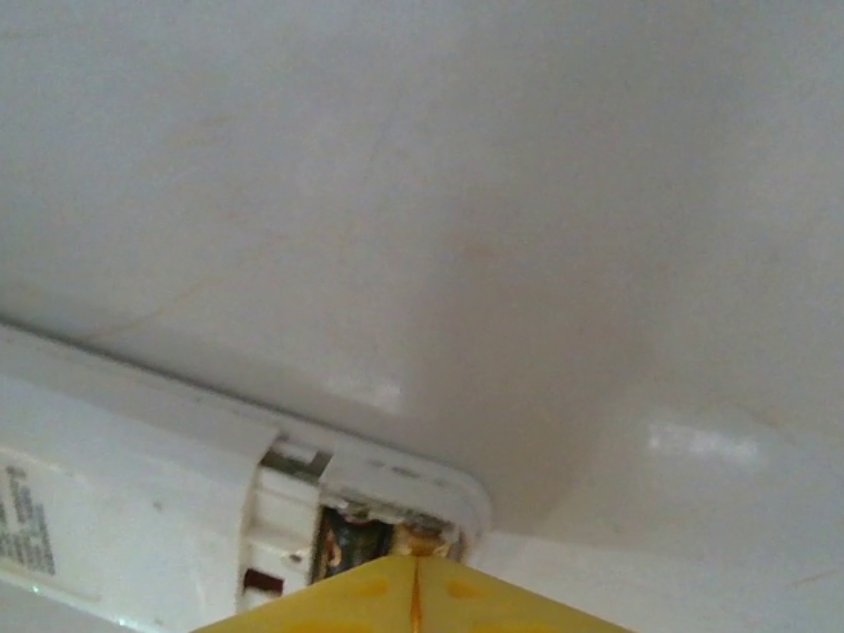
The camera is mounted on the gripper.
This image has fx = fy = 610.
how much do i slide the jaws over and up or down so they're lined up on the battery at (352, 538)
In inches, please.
0.4 inches left and 0.3 inches up should do it.
